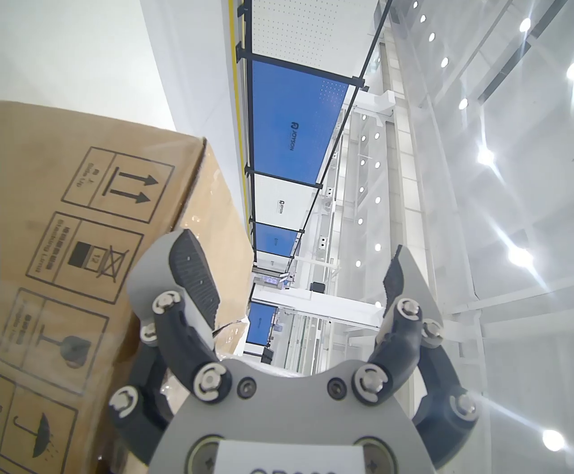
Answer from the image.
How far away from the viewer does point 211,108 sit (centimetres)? 168.1
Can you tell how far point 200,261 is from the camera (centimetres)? 10.1
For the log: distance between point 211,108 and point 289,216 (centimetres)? 248.9
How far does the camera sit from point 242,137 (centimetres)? 260.9
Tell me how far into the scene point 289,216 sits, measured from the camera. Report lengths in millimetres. 4008
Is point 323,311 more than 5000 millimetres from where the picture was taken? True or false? True
